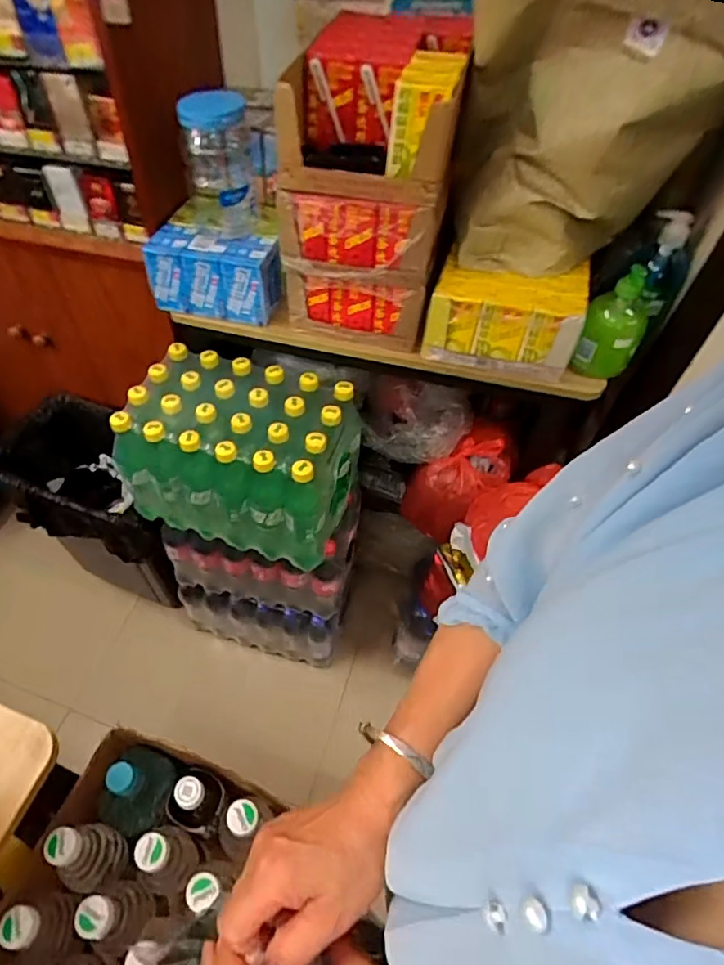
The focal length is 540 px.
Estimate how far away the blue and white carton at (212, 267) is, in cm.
87.3
